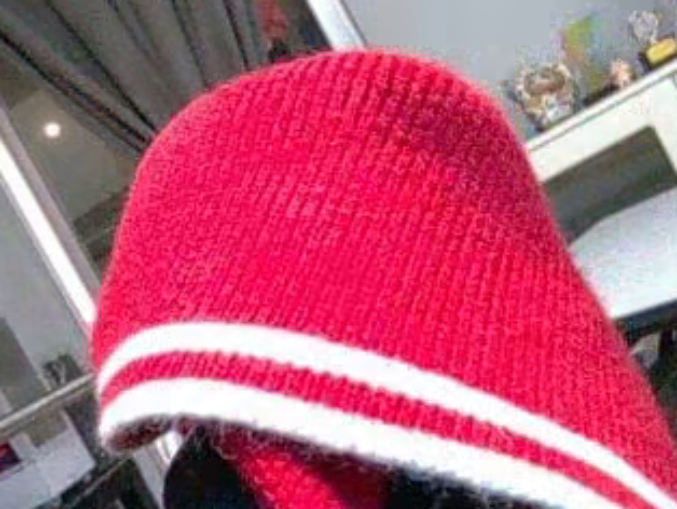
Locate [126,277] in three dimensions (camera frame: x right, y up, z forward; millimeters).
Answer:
(-19, -2, 78)

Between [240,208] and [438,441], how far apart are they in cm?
2.6

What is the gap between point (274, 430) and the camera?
60 mm

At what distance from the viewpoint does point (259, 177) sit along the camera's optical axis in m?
0.074

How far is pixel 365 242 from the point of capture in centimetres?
7.2

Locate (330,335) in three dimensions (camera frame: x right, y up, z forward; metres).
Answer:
(-0.001, -0.006, 0.066)

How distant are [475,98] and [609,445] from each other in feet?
0.118

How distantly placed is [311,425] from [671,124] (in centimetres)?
143.9

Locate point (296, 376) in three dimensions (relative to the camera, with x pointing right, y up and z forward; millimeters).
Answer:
(-3, -9, 64)

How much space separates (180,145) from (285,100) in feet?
0.037

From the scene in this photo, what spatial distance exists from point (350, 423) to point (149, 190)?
0.032 metres

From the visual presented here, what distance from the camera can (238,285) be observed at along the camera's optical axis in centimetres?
7.0

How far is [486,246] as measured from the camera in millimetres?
76

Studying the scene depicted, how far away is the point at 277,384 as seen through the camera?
0.063 meters

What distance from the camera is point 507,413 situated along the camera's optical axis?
0.216 ft

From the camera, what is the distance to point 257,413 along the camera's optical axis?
6.0cm

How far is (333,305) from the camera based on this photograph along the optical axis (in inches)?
2.68
